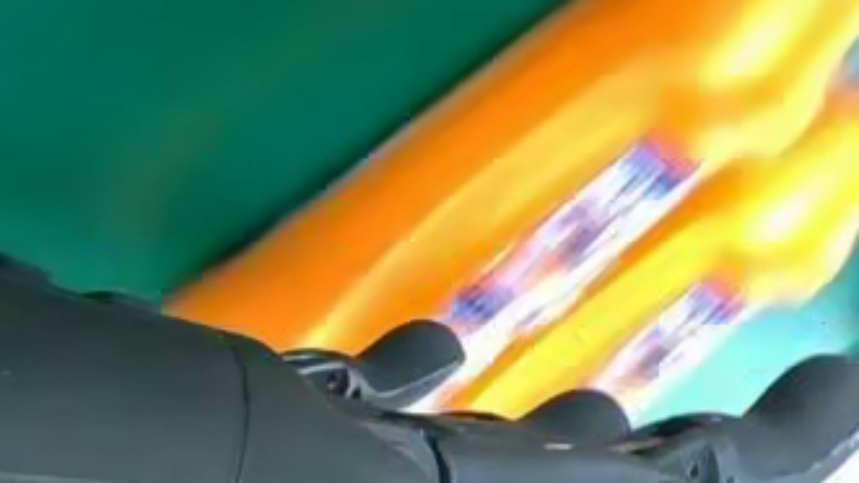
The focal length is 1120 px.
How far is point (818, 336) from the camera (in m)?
0.72
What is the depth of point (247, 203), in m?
0.37
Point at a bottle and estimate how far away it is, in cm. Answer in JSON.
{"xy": [668, 79], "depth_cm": 32.5}
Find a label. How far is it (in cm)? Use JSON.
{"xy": [546, 271], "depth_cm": 34.4}
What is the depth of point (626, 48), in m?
0.33
